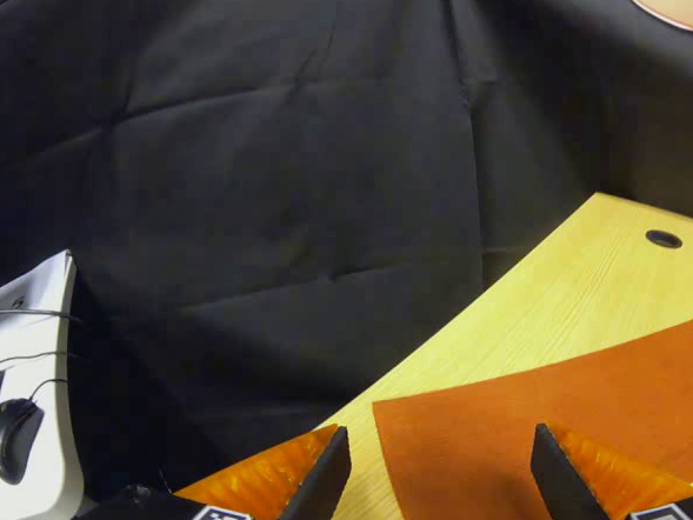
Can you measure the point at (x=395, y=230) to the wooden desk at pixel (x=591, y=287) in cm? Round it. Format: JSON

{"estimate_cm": 36}

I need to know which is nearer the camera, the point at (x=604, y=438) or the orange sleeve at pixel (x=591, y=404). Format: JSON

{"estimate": "point at (x=604, y=438)"}

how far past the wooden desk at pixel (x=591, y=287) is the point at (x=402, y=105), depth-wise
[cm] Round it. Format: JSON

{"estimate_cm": 23}

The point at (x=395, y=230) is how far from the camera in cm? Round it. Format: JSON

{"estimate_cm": 61}

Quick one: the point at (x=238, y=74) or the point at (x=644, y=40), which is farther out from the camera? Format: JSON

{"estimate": "point at (x=238, y=74)"}

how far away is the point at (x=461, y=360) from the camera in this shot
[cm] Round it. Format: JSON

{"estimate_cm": 26}

